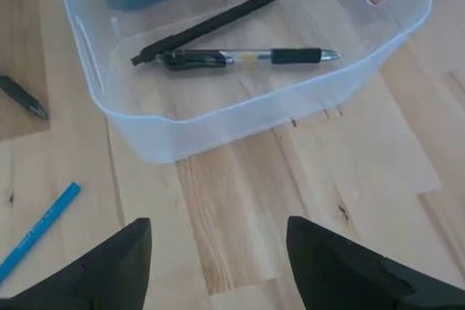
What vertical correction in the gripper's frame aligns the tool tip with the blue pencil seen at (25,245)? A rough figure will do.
0.07 m down
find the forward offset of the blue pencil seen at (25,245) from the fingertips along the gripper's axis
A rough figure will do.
0.09 m
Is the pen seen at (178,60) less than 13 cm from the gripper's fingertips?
No
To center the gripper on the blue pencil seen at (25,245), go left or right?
Left
